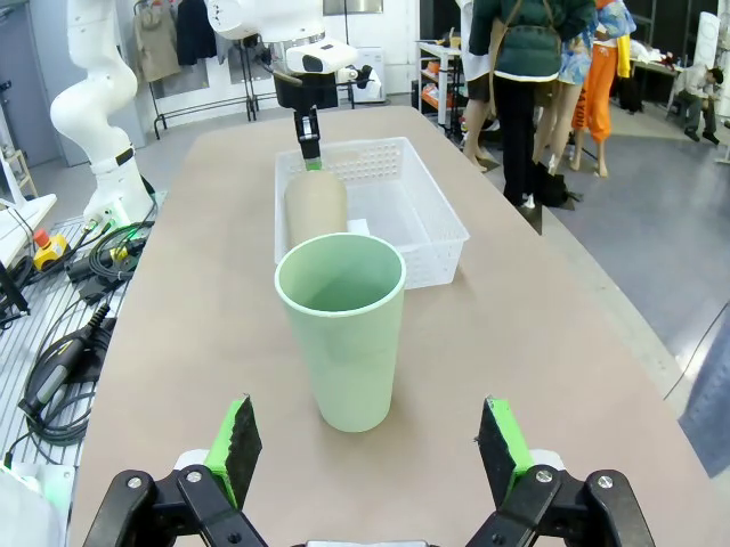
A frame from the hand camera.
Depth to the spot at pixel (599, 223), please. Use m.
Close to 2.130 metres.
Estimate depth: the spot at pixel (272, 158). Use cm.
Around 81.9 centimetres.
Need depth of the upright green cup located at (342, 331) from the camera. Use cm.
Close to 24.9 centimetres.
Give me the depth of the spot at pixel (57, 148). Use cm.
About 364.5 centimetres from the camera.
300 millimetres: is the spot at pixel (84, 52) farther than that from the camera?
Yes.
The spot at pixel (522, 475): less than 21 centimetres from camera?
Yes.
